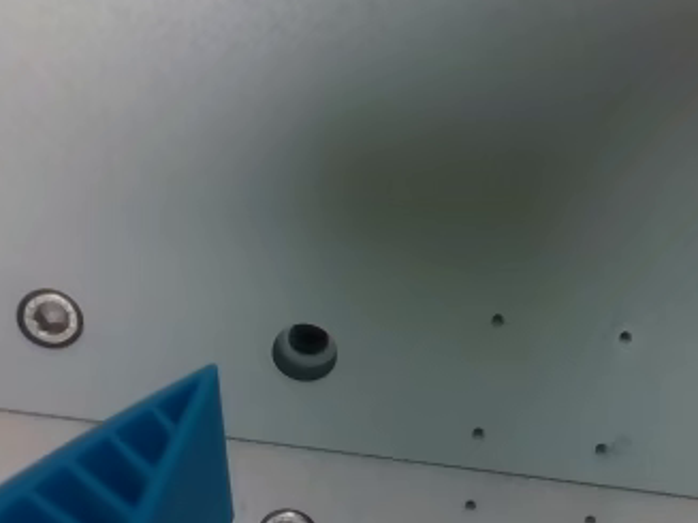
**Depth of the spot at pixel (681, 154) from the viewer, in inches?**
13.5 in

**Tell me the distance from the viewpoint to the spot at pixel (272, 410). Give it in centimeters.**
38.5 cm

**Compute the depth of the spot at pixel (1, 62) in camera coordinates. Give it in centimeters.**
34.7 cm

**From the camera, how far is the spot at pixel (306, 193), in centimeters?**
35.5 cm

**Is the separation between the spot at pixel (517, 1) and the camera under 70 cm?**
yes

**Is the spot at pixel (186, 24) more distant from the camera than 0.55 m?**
no

